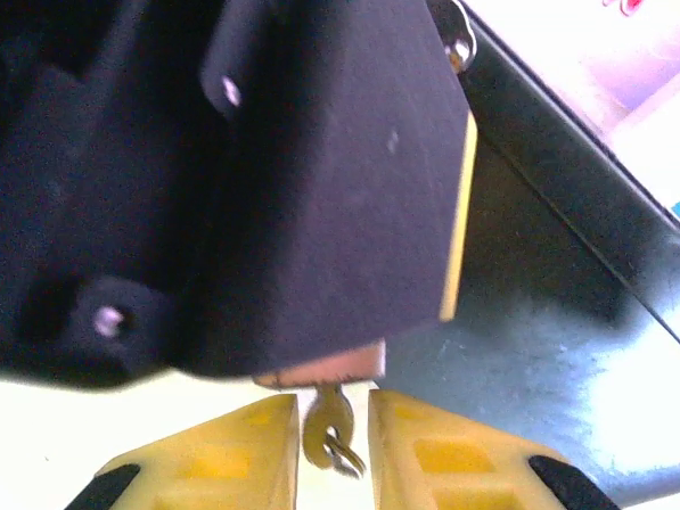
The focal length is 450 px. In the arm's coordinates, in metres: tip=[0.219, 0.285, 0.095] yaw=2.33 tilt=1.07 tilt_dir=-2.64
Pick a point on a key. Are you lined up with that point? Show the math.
Key: at (330, 427)
Going straight down, the gripper lands at: (333, 413)
Gap right in the image: about -0.001 m
Gap up in the image: about -0.002 m
Image right, in the arm's axes = (cos(yaw), sin(yaw)) = (cos(2.33), sin(2.33)) = (-0.688, 0.725)
Image up, in the arm's axes = (-sin(yaw), cos(yaw)) = (-0.725, -0.688)
Move = gap right * image right + gap up * image up = -0.001 * (-0.688, 0.725) + (-0.002) * (-0.725, -0.688) = (0.002, 0.001) m
Goal = tip + move = (0.219, 0.285) + (0.002, 0.001) = (0.221, 0.286) m
Length of the move = sqrt(0.002^2 + 0.001^2) = 0.002 m
Lined up (within 0.02 m)? 0.002 < 0.02, so yes
